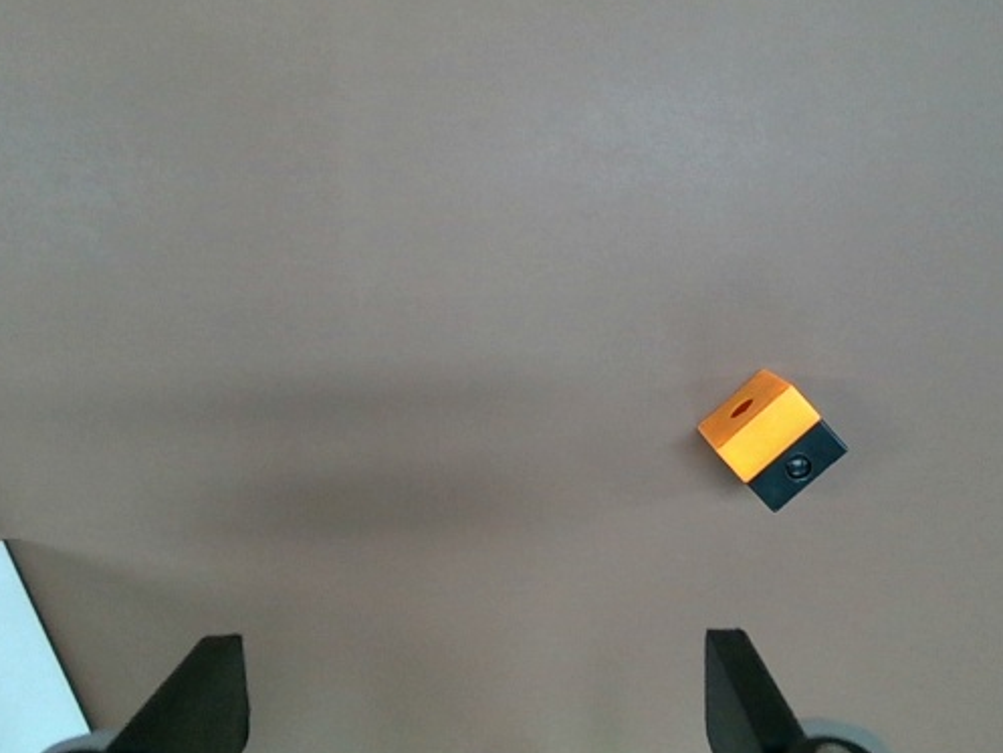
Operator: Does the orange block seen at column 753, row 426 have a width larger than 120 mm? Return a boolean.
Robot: false
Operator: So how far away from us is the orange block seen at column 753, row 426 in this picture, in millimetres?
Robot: 556 mm
